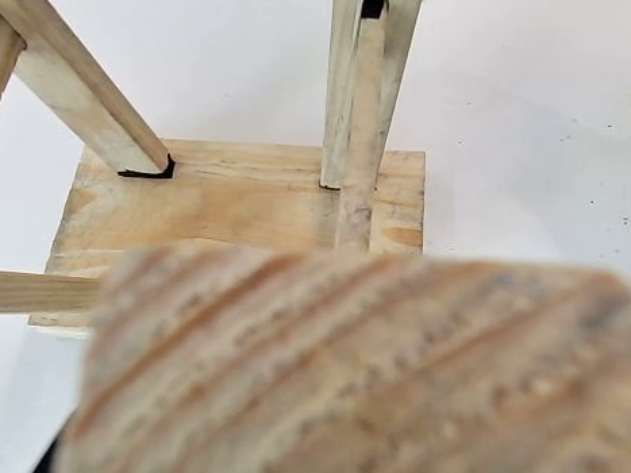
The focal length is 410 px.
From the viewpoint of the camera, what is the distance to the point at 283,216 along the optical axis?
22.4cm

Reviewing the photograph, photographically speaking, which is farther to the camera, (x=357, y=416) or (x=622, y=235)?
(x=622, y=235)

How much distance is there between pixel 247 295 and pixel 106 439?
0.026 meters

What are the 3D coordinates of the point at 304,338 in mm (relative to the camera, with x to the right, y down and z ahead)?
(-2, 15, 60)

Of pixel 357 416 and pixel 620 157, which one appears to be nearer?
pixel 357 416

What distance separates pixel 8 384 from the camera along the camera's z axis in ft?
0.876

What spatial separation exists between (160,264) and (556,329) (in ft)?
0.212

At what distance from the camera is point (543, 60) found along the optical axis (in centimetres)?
31.3

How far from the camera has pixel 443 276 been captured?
2.67 inches

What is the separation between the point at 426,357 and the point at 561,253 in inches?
9.78

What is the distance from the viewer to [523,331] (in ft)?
0.202

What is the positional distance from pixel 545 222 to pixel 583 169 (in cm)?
4.9

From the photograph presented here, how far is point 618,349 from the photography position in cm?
8.4

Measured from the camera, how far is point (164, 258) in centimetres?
7.1

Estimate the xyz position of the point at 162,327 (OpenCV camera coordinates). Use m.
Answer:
(-0.023, 0.014, 0.062)

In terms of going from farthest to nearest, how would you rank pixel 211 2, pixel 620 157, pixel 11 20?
1. pixel 211 2
2. pixel 620 157
3. pixel 11 20

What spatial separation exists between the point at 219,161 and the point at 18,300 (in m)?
0.131

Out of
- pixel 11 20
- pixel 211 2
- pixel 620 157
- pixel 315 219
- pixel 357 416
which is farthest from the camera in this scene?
pixel 211 2

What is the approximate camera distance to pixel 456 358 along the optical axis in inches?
2.30

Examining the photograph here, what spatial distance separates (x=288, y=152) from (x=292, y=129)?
78 millimetres

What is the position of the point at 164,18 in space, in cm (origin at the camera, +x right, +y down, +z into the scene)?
(-12.9, -18.6, 36.3)

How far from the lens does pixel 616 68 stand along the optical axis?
0.304 metres

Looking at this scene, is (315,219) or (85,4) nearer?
(315,219)
